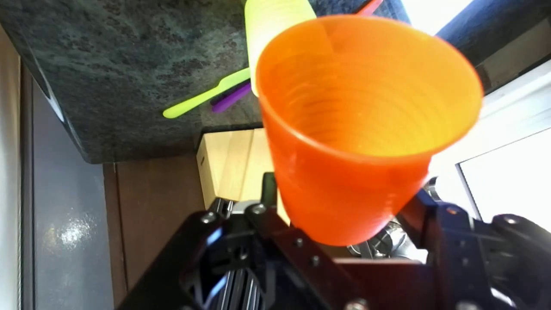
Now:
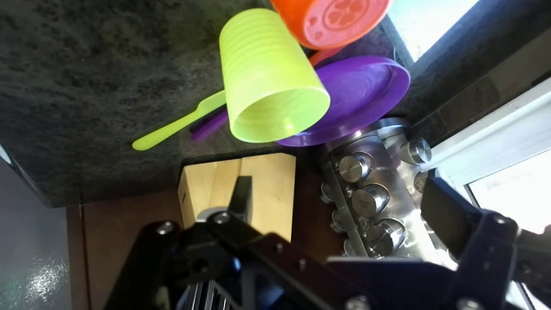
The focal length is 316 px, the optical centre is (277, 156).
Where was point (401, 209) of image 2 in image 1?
hidden
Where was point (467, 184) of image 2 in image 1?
[458, 163]
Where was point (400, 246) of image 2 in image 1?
hidden
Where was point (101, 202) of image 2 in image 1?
[131, 162]
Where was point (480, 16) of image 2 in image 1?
[469, 12]
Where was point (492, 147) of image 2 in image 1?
[482, 130]
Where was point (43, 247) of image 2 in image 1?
[85, 196]
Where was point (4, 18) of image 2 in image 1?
[82, 13]
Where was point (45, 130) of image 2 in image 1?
[97, 97]
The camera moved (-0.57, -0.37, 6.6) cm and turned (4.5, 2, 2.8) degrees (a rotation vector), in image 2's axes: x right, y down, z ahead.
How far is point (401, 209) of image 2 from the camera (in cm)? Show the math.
Match in image 1: hidden, so can't triangulate
Depth: about 47.7 cm
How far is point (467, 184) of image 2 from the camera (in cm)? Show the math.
Match in image 1: (458, 163)
Lens distortion: small
With the camera's turn undone = (458, 163) rotated by (-4.5, -2, -2.8) degrees = (445, 179)
Parallax in x = 445 - 467 = -22 px
Pixels from centre = 445 - 277 = 168 px
Depth = (focal length * move right - pixels from centre * move ahead) / parallax = (316 * (-0.57) - 168 * 6.6) / (-22) = (-180.12 - 1108.8) / (-22) = -1288.92 / (-22) = 58.6 cm
